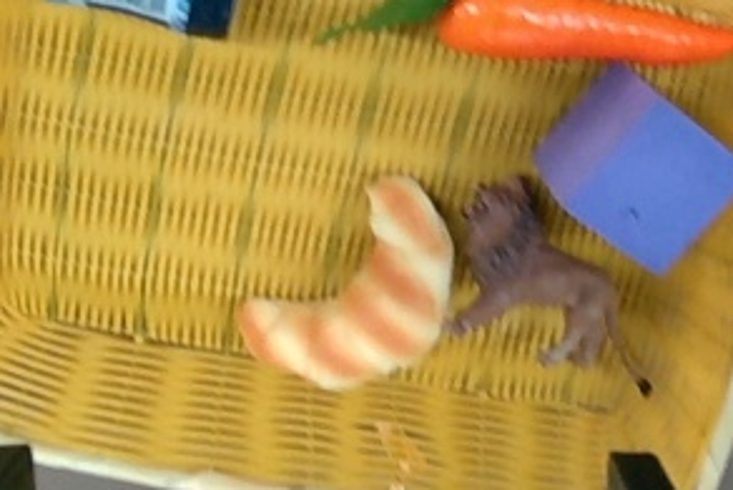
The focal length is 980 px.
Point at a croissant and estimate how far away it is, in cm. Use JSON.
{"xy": [347, 340], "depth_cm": 45.7}
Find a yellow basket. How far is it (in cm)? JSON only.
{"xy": [114, 177], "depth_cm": 46.1}
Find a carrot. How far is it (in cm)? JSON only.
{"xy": [493, 8], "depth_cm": 41.2}
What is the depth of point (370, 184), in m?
0.46
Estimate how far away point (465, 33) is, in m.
0.41
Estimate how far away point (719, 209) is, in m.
0.42
